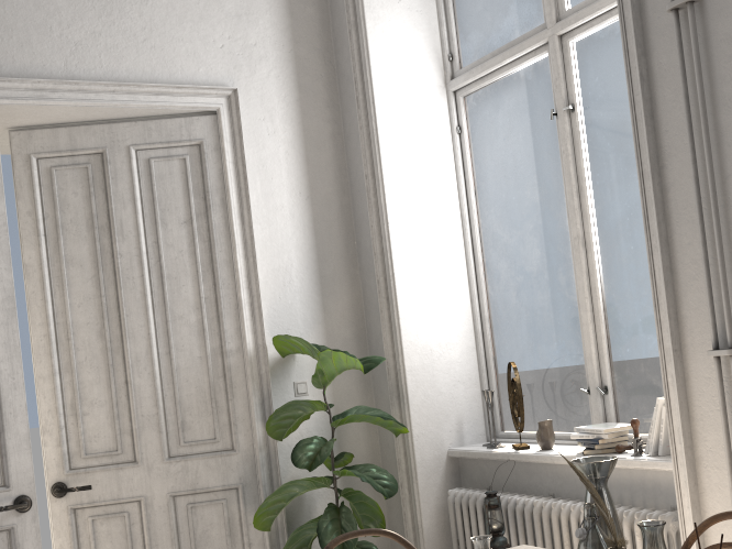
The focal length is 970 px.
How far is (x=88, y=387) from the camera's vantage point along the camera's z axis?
16.2 ft

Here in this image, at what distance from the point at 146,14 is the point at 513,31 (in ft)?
6.01

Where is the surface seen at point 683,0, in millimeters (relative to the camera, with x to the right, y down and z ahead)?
(1033, -889, 3210)

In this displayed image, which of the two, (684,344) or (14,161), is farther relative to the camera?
(14,161)

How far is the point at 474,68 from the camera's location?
513cm

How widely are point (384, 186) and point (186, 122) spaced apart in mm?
1066

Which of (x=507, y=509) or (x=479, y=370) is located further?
(x=479, y=370)

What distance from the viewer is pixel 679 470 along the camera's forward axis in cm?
338

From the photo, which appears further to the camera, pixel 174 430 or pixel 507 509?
pixel 174 430

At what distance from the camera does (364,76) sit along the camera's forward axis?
17.0 ft

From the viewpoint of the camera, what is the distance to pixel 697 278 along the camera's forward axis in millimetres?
3282

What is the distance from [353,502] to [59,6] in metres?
2.79

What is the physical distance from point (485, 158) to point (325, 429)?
5.44ft

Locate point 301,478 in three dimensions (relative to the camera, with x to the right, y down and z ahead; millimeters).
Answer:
(-336, 1062, 5047)

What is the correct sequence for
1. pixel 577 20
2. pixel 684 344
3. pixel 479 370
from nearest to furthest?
pixel 684 344
pixel 577 20
pixel 479 370

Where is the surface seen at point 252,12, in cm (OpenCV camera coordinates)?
(-60, -138, 526)

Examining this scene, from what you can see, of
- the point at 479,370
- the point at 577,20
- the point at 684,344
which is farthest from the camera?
the point at 479,370

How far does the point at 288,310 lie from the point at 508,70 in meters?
1.66

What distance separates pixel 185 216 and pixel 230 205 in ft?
0.79

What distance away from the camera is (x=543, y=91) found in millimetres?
4716

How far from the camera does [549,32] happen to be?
4590 mm

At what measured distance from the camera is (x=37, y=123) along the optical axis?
501 cm

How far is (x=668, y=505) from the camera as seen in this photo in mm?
3807
